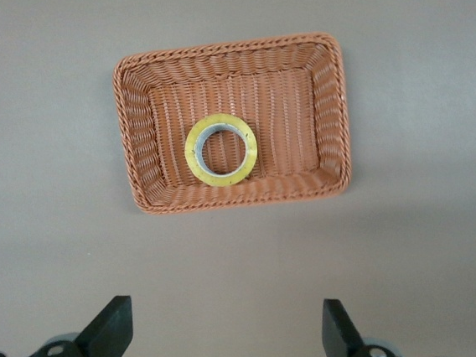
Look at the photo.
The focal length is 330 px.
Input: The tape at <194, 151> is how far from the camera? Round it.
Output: The camera sees the tape at <194, 151> at a depth of 50 cm.
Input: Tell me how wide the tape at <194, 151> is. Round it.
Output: The real-world width of the tape at <194, 151> is close to 11 cm.
